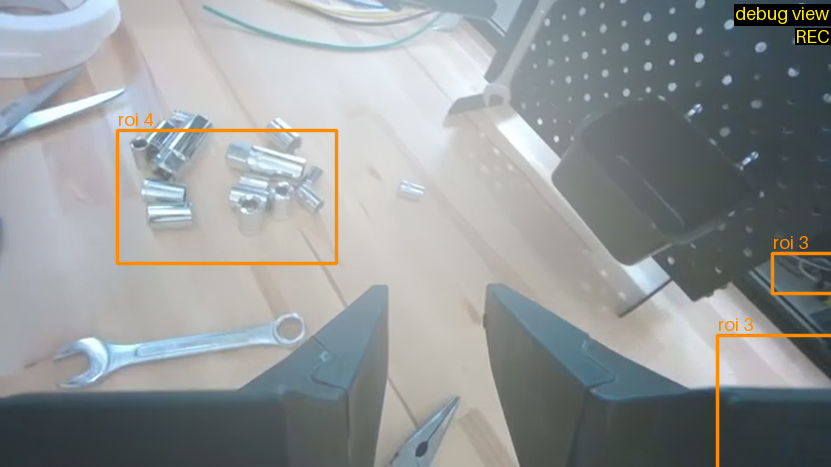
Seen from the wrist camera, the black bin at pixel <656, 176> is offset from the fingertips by 18 centimetres to the right.
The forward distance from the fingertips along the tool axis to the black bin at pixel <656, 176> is 23 centimetres.
